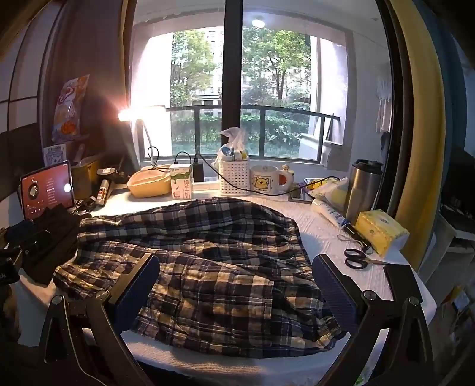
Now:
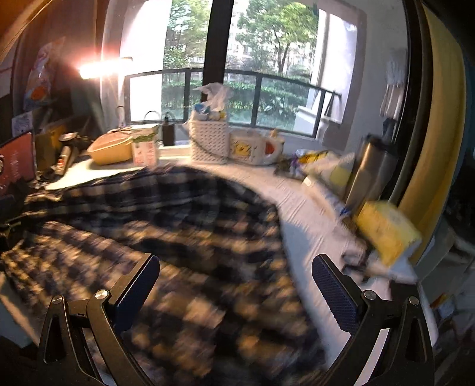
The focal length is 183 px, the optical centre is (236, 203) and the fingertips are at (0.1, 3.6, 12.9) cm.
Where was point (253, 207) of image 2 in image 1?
[278, 224]
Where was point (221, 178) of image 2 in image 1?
[255, 205]
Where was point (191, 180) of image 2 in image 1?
[232, 207]
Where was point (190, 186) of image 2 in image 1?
[231, 212]
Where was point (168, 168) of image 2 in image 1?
[214, 200]
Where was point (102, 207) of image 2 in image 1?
[159, 231]
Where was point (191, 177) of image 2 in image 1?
[233, 205]
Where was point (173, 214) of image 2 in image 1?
[220, 233]
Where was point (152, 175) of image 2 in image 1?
[202, 205]
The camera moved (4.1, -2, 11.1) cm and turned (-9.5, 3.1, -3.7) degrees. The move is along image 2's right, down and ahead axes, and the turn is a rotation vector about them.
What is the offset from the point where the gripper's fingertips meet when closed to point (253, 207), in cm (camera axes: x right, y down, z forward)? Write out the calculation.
In image 1: (278, 224)
Lens distortion: too large to triangulate
Depth by eye ≈ 26.8 cm
Right of the camera = (x - centre x) × depth / focal length = (253 - 236) × 26.8 / 183 = 2.5 cm
Down from the camera = (y - centre y) × depth / focal length = (207 - 203) × 26.8 / 183 = 0.6 cm
Offset = (right, down, depth) - fingertips = (2.5, 0.6, 26.8) - (0.1, 3.6, 12.9) = (2.4, -3.0, 13.9) cm
Is that point where the fingertips would close? no
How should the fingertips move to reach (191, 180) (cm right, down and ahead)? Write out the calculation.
In image 1: (232, 207)
Lens distortion: small
With the camera's turn undone = (232, 207) rotated by (9.5, -3.1, 3.7) degrees = (223, 176)
Parallax in x = 223 - 191 = 32 px
Pixels from centre = 223 - 236 = -13 px
Depth = (focal length × move right - pixels from centre × move ahead) / parallax = (183 × 4.1 - (-13) × 11.1) / 32 = (750.3 - (-144.3)) / 32 = 894.6 / 32 = 28.0 cm
Right of the camera = (x - centre x) × depth / focal length = (191 - 236) × 28.0 / 183 = -6.9 cm
Down from the camera = (y - centre y) × depth / focal length = (180 - 203) × 28.0 / 183 = -3.5 cm
Offset = (right, down, depth) - fingertips = (-6.9, -3.5, 28.0) - (0.1, 3.6, 12.9) = (-7.0, -7.1, 15.1) cm
Is that point where the fingertips would close? no
